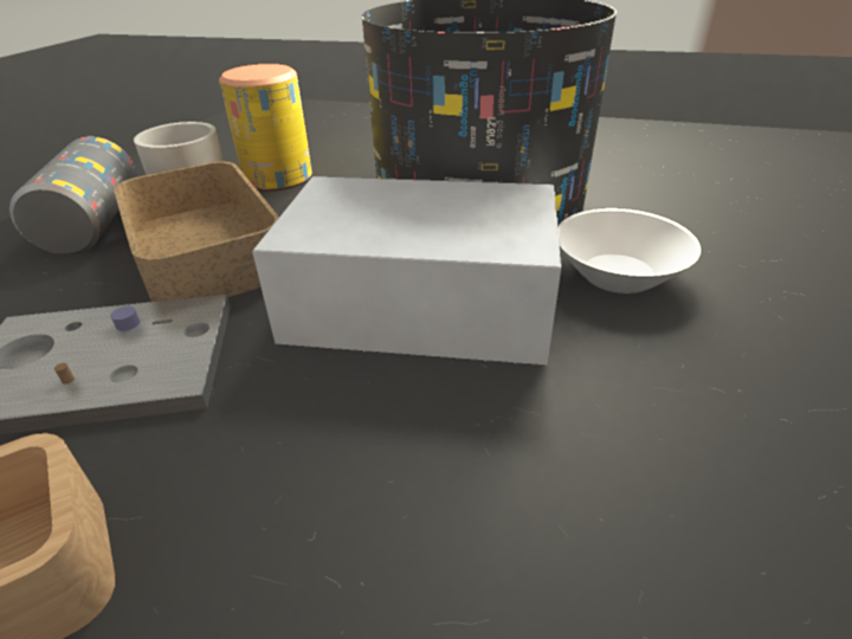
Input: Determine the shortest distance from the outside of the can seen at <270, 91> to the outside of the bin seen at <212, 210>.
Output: 1.3 inches.
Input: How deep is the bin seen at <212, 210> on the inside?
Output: 1.6 inches.
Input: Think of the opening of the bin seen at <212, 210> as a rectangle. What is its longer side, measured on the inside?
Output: 6.4 inches.
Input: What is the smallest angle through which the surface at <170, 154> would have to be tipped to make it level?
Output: 90°.
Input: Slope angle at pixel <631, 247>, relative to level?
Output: 48°.
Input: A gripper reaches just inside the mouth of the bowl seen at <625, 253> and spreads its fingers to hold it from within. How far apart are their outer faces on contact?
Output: 3.9 inches.
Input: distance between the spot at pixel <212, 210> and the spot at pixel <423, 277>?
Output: 12.2 inches.
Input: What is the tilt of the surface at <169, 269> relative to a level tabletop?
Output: 90°.
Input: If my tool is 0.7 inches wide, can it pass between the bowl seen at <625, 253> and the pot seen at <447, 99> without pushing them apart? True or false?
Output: False.
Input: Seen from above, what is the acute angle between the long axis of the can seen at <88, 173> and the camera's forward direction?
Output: 7°.
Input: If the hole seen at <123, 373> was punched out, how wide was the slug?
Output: 0.6 inches.
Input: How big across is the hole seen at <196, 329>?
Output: 0.6 inches.
